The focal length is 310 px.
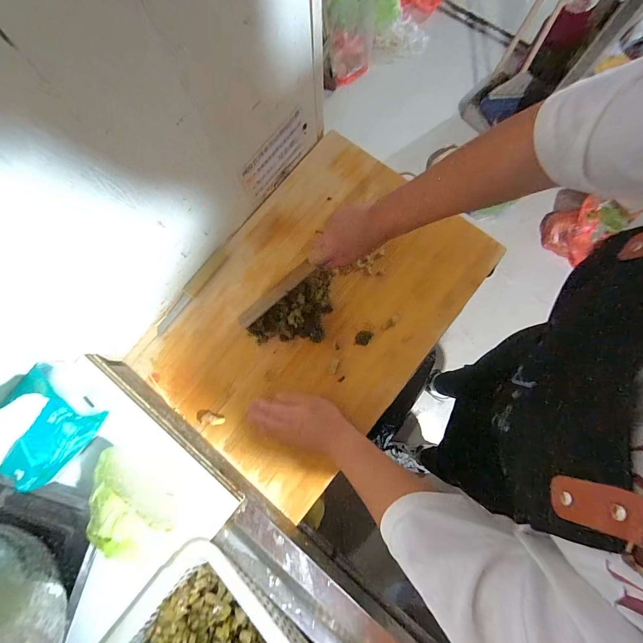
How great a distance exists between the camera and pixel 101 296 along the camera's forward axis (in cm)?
46.1

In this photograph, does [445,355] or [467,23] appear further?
[467,23]

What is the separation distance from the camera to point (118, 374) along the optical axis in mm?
458

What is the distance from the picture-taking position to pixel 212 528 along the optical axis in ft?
1.309

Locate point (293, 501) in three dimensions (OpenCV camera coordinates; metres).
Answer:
(-0.043, 0.275, 0.470)

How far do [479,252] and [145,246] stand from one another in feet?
1.737

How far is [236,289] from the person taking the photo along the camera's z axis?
1.736 feet

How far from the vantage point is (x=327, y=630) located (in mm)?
400

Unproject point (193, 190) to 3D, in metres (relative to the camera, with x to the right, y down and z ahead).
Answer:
(-0.169, -0.173, 0.405)

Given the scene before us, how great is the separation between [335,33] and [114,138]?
150.1 cm

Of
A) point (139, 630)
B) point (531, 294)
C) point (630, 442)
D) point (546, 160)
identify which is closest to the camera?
point (630, 442)

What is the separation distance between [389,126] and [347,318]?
1837 mm

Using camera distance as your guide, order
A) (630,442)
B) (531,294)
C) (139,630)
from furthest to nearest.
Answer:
1. (531,294)
2. (139,630)
3. (630,442)

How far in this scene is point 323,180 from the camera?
0.565 metres

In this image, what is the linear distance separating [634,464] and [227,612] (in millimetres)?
467

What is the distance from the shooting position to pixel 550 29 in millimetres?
1081

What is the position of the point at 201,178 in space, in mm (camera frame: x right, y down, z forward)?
(-157, -187, 404)

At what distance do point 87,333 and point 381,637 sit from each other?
586 millimetres

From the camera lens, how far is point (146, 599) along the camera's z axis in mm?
375

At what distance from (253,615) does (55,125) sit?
503 mm

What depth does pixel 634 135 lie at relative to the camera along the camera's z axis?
0.226 m

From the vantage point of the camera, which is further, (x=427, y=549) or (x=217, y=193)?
(x=217, y=193)

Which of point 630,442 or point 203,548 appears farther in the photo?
point 203,548
